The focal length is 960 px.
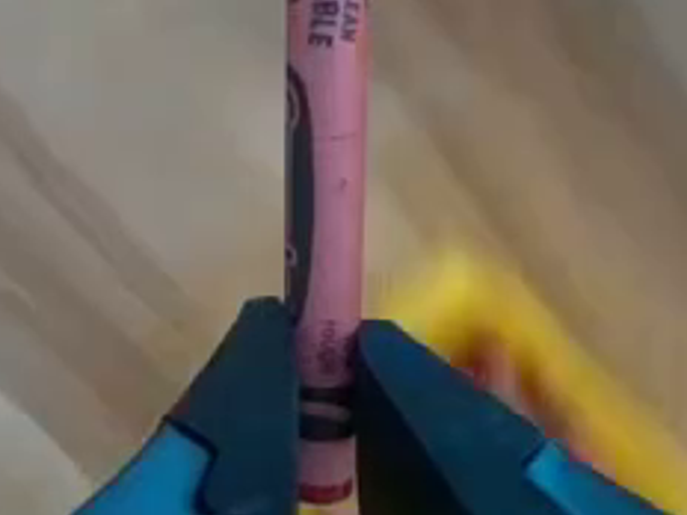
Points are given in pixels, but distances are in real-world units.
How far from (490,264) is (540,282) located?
12 millimetres

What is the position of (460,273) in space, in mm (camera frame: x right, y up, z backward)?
(25, -3, -213)

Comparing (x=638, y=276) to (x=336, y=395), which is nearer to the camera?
(x=336, y=395)

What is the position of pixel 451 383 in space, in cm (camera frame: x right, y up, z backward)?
(0.9, -1.1, -8.9)

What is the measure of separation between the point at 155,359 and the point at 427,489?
15.5cm

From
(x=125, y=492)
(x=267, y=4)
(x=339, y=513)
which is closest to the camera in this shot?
(x=125, y=492)

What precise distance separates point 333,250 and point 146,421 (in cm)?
14.3

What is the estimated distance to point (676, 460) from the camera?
230 millimetres

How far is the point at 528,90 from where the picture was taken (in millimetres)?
197

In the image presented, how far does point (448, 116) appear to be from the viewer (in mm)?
200

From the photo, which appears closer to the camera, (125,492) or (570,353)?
(125,492)

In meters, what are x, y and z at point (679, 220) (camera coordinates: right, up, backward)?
(0.069, 0.008, -0.208)

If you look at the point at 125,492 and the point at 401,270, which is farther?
the point at 401,270

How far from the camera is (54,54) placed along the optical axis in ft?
0.640

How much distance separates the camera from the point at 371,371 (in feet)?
0.301

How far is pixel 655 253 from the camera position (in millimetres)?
211

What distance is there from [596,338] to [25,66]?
5.40 inches

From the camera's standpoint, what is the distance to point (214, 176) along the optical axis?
20.5 centimetres

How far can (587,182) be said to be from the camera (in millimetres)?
205

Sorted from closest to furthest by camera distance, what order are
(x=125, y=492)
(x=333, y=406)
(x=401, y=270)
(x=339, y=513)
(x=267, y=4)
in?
(x=125, y=492) < (x=333, y=406) < (x=267, y=4) < (x=401, y=270) < (x=339, y=513)

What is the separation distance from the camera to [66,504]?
0.786 ft

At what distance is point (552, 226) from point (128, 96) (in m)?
0.094

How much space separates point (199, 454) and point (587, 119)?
14.7 centimetres
